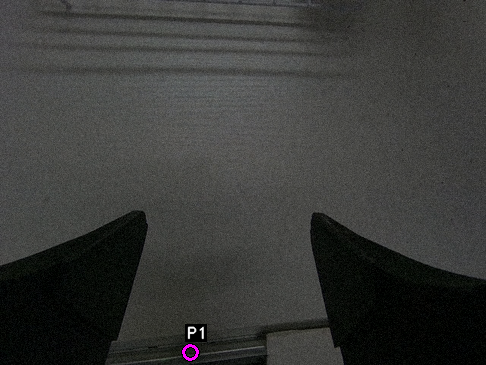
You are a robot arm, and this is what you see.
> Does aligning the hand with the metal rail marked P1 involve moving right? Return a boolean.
False
